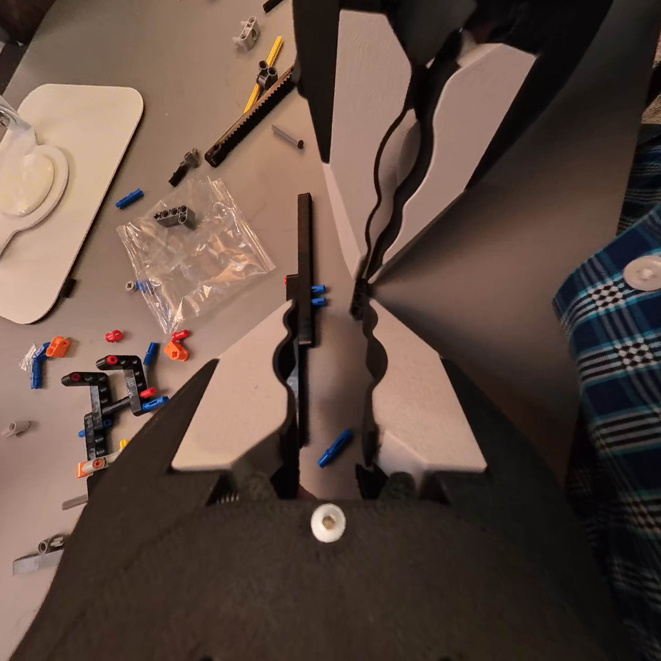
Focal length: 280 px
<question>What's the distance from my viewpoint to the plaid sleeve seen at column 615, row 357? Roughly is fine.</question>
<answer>9 centimeters</answer>
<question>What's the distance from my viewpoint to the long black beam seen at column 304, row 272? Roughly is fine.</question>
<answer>17 centimeters</answer>
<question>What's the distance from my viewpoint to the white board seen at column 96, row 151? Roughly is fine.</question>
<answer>24 centimeters</answer>
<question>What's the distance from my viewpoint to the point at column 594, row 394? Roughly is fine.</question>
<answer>9 centimeters</answer>
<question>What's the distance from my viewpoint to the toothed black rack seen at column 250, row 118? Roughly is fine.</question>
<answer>21 centimeters</answer>
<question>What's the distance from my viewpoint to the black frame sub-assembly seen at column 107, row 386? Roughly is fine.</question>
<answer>20 centimeters</answer>
